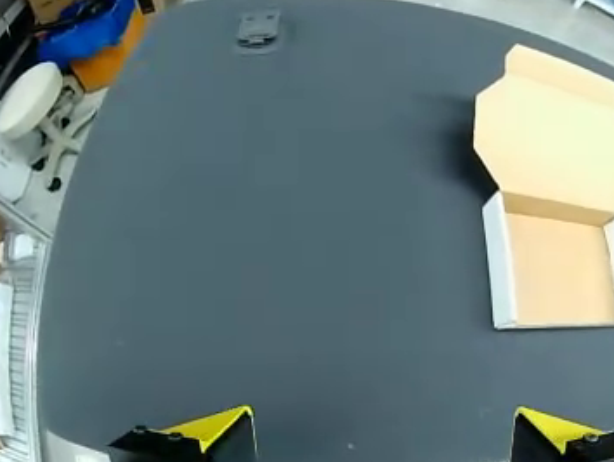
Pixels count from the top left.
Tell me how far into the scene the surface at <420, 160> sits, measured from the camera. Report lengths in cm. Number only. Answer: 40.8
